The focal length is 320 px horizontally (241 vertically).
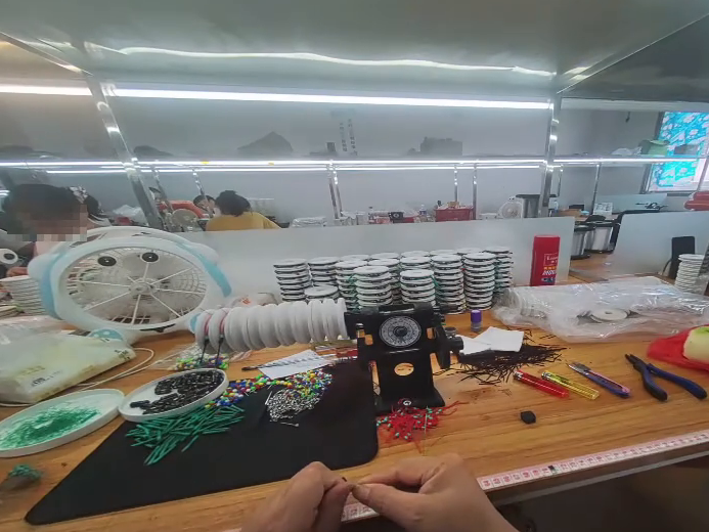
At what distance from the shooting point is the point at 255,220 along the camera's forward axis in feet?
8.022

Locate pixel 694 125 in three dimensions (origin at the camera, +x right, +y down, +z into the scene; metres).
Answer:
(4.040, -2.297, 3.126)

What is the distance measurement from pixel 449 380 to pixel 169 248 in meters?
0.610

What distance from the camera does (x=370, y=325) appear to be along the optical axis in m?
0.416

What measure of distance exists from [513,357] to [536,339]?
3.68 inches

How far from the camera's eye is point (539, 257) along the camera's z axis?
748 millimetres

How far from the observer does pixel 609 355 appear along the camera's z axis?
427 mm

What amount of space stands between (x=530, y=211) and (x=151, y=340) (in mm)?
1287

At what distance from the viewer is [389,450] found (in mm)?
329

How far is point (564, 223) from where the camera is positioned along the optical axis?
0.762 meters

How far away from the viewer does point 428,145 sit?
9.350ft

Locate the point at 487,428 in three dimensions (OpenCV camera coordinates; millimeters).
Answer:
(151, 251, 329)

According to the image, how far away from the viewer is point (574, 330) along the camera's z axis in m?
0.472

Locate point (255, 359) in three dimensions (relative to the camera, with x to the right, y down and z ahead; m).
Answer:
(-0.162, 0.219, 0.608)

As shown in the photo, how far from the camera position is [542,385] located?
384 millimetres
